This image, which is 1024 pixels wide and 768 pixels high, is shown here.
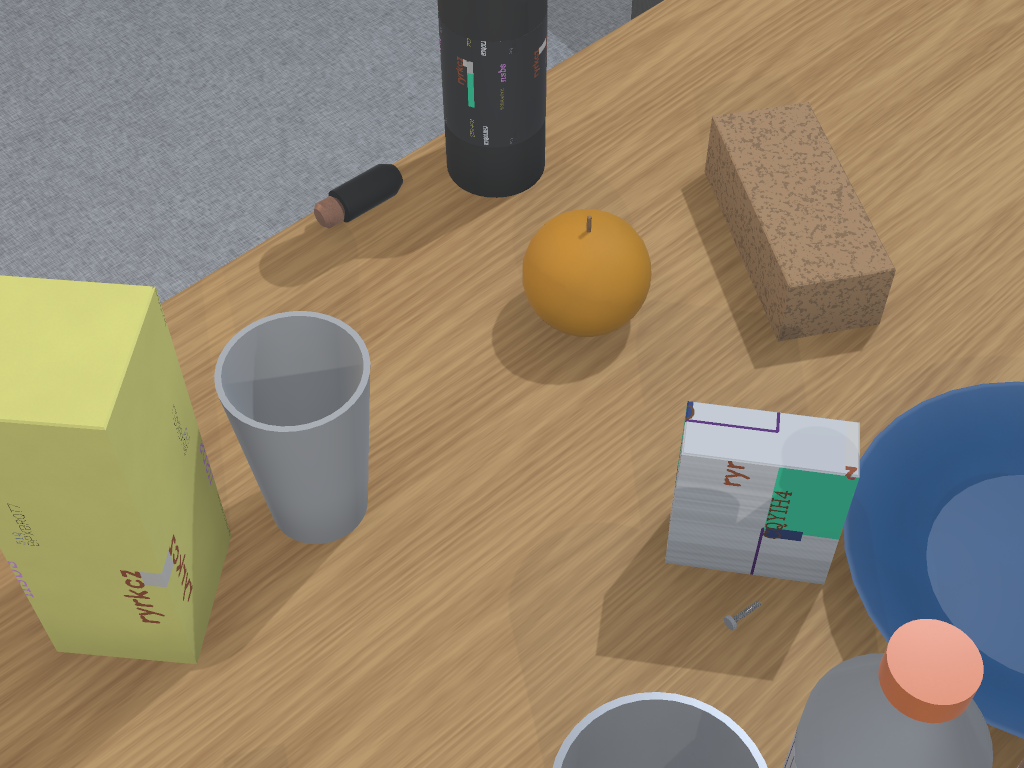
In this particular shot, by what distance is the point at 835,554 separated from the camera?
2.249 feet

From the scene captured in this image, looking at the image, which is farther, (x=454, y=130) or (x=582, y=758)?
(x=454, y=130)

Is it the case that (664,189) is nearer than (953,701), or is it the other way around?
(953,701)

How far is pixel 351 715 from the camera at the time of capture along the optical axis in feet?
2.083

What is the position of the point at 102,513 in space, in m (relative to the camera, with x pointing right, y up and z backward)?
(-0.161, -0.051, -0.553)

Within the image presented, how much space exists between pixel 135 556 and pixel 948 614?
37.1 centimetres

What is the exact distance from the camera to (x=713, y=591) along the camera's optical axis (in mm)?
673

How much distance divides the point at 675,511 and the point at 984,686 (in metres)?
0.157

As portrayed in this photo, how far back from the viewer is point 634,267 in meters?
0.733

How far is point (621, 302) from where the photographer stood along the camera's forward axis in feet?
2.409

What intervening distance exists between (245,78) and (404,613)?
5.508 ft

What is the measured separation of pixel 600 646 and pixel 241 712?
167mm

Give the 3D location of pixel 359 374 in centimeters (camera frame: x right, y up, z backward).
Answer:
(-7.0, 0.4, -64.3)

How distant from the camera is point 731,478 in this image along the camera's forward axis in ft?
2.032

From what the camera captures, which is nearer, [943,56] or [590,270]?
[590,270]

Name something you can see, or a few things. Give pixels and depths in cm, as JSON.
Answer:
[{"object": "plug", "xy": [359, 195], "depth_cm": 81.7}]

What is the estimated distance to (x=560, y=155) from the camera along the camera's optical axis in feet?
2.832

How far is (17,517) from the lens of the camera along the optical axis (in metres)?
0.562
